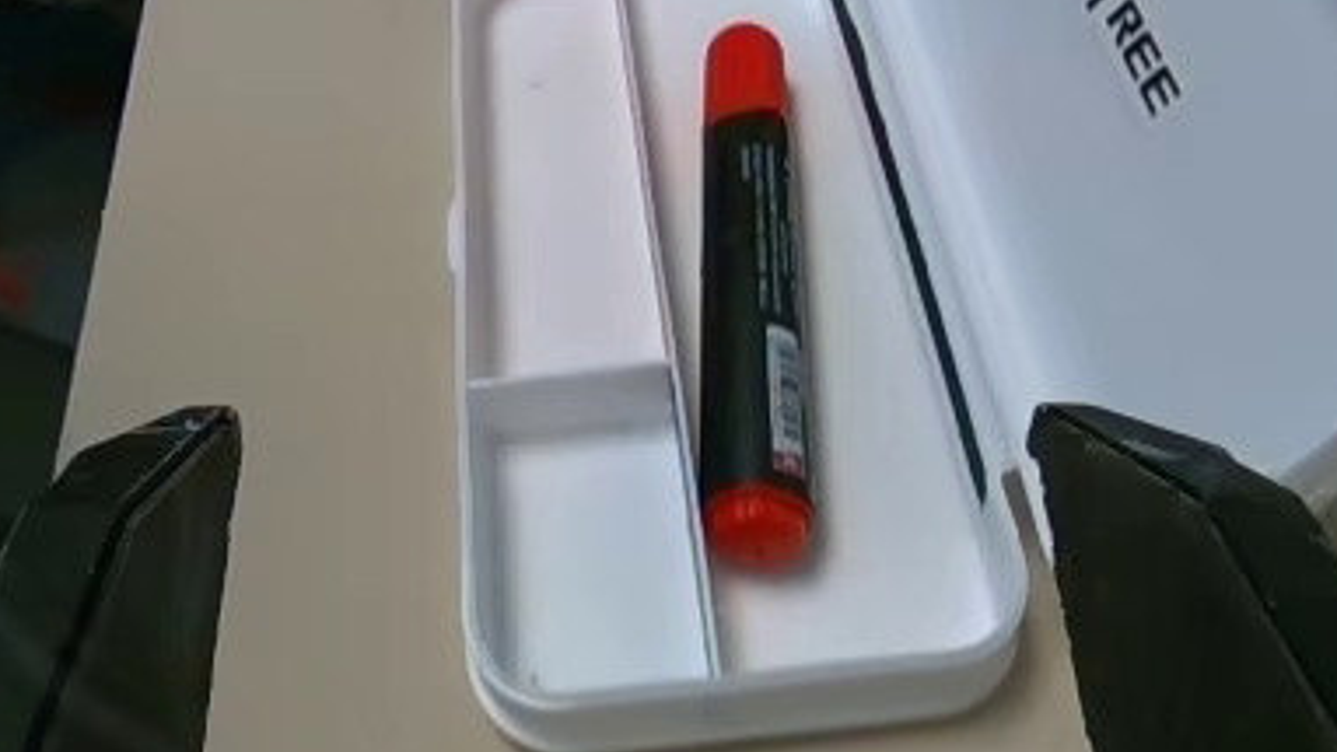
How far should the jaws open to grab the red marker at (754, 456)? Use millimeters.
roughly 16 mm
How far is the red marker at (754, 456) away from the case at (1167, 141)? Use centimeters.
roughly 7.6 cm
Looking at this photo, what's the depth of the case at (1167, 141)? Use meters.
roughly 0.200 m
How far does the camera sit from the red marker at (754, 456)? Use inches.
roughly 8.4 in
